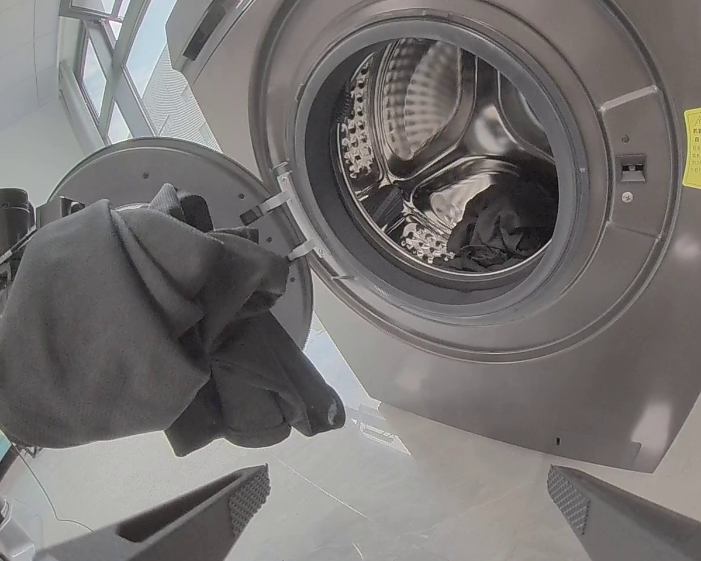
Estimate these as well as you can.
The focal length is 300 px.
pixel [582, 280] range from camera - 21.7 cm
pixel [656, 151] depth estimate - 12.9 cm
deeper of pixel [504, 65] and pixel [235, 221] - pixel [235, 221]
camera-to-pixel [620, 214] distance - 16.8 cm
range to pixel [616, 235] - 17.8 cm
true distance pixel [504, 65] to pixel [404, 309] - 30.3 cm
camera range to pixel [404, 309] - 40.4 cm
